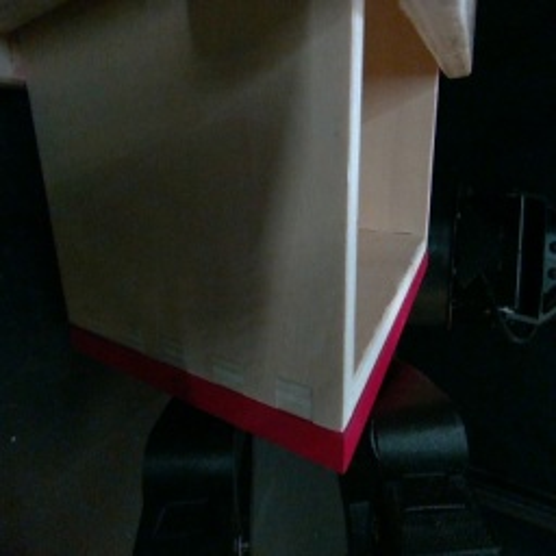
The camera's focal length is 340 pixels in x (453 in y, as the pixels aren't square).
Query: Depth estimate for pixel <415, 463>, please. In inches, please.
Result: about 2.8 in
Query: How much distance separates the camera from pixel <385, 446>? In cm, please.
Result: about 7.1 cm
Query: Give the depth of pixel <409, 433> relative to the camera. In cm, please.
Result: about 7.2 cm
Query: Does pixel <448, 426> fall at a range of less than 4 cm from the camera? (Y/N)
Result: N
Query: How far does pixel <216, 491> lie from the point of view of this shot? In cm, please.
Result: about 6.9 cm
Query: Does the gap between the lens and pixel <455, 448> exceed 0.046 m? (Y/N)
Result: Y
